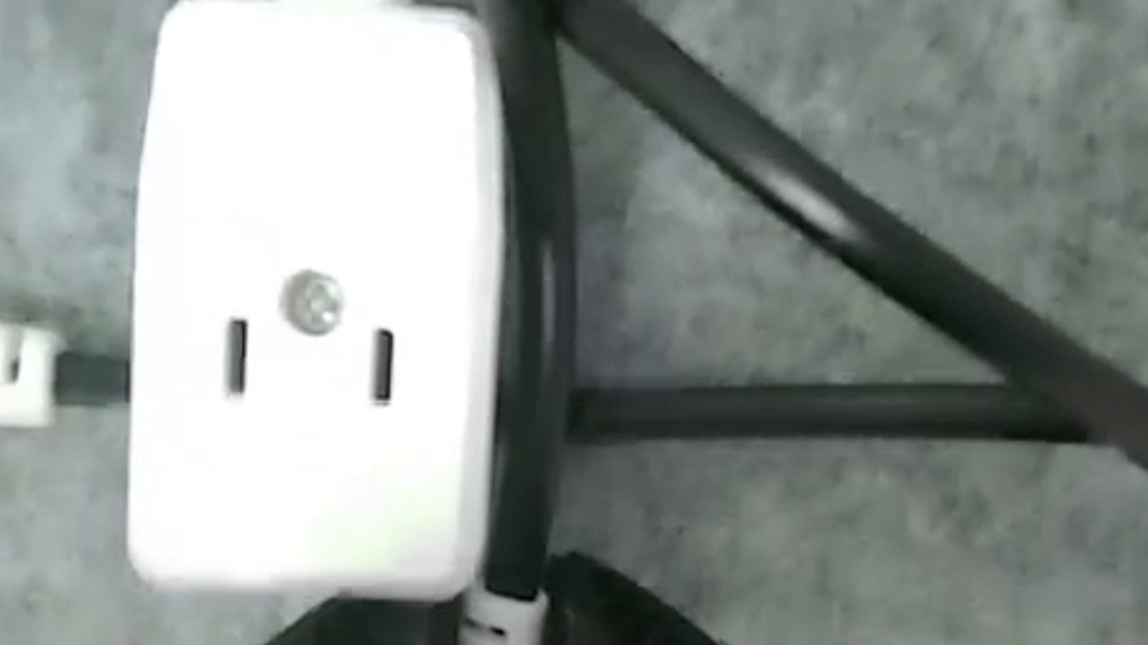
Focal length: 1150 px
What's the minimum gripper opening that fits around the outlet socket at (315, 289)?
(1) 1.2 in
(2) 0.7 in

1

What does the outlet socket at (315, 289) measure lengthwise?
(1) 1.9 in
(2) 1.0 in
(3) 0.5 in
(4) 0.3 in

1

distance camera the outlet socket at (315, 289)
(1) 3.8 in
(2) 1.2 in
(3) 2.6 in
(4) 1.8 in

1

